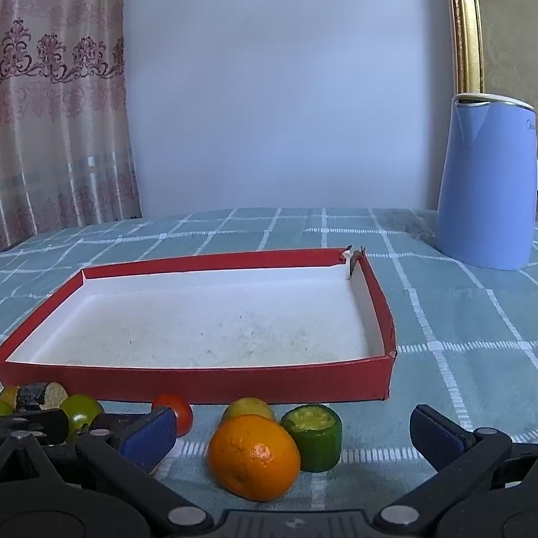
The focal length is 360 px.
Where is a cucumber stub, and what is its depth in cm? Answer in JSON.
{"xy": [312, 427], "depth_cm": 17.2}
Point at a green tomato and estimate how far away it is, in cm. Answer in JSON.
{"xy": [81, 409], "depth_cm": 18.4}
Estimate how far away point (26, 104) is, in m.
0.737
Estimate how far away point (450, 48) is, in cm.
74.5
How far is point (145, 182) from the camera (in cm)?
128.1
